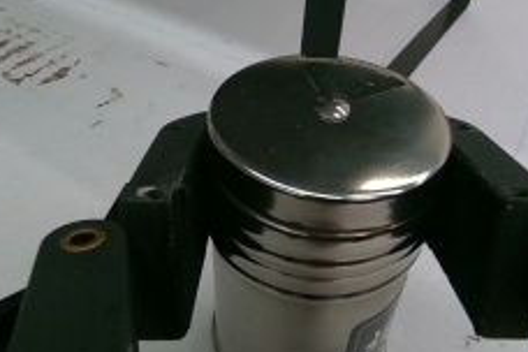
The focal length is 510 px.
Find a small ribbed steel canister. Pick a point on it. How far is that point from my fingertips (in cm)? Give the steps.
Where the fingertips would meet: at (308, 153), depth ≈ 11.2 cm
Small ribbed steel canister: at (327, 149), depth ≈ 6.6 cm
Forward = object depth - fingertip depth = 6.6 - 11.2 = -4.6 cm
Right of the fingertips ≈ -0.1 cm
Down from the fingertips ≈ -0.3 cm
Total distance = sqrt(forward^2 + right^2 + down^2) = sqrt((-4.6)^2 + (-0.1)^2 + (-0.3)^2) = 4.6 cm
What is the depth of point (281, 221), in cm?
6.3
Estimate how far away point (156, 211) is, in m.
0.07
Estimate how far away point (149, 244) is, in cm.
6.9
